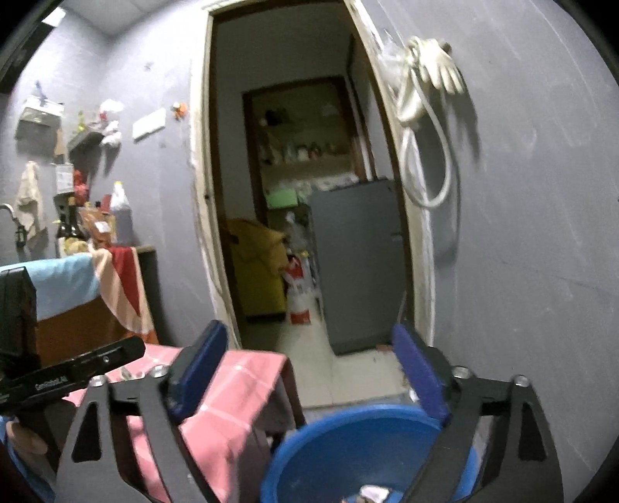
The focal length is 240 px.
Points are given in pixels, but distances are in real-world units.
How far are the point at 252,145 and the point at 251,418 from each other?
2.059m

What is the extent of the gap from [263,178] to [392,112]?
1.436 metres

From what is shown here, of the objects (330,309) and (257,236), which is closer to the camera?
(330,309)

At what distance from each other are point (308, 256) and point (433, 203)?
1.213m

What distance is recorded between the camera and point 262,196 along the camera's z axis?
75.38 inches

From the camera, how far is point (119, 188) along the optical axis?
0.618m

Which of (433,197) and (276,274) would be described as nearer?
(433,197)

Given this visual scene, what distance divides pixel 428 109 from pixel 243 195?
1669 mm

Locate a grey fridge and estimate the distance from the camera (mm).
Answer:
(356, 263), 1104 mm

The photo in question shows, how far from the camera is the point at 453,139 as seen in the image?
55.1 cm

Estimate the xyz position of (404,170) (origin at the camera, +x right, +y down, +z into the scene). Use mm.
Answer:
(259, -233, 568)

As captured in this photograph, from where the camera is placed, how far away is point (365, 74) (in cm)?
123.0

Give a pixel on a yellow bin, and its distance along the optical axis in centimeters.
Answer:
[255, 271], 171.7 centimeters

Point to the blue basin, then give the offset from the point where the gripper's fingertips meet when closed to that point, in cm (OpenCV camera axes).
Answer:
(348, 445), offset (7.0, 28.5, 18.0)

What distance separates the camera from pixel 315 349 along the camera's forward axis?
1.312m

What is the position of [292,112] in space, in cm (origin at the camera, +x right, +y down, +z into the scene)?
(-13.6, -132.8, 187.4)

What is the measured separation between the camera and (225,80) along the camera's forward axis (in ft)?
5.662

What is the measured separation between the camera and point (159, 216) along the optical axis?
750 mm

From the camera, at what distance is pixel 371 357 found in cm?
112.5

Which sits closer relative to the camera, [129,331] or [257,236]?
[129,331]
